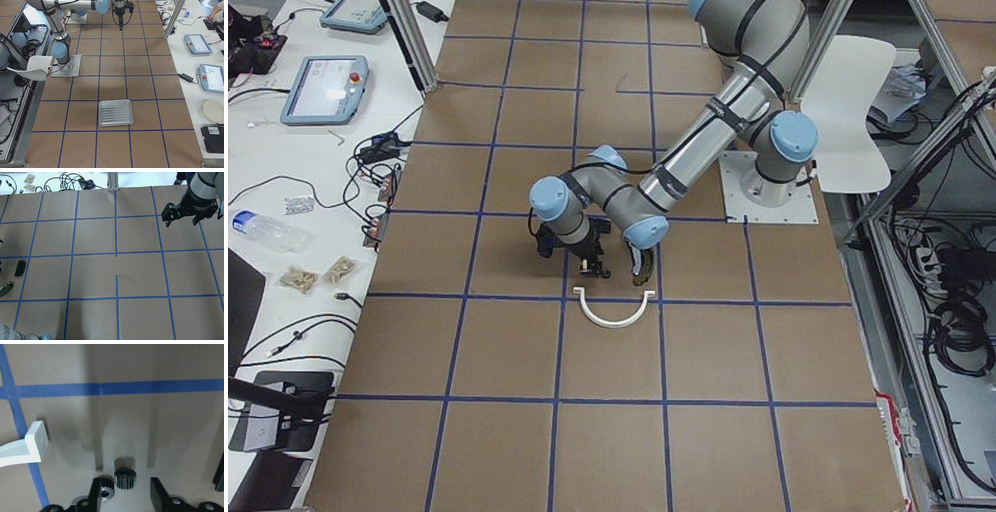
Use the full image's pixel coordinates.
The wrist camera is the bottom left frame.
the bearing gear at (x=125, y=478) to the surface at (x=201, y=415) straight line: 90 millimeters
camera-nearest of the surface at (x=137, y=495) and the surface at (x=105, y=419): The surface at (x=105, y=419)
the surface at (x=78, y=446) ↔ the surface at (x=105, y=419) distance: 37 millimeters
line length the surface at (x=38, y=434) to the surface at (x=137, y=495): 126 millimeters
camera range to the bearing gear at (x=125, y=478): 153 millimeters
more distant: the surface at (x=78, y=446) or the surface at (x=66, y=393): The surface at (x=78, y=446)
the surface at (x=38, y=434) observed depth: 127 millimeters
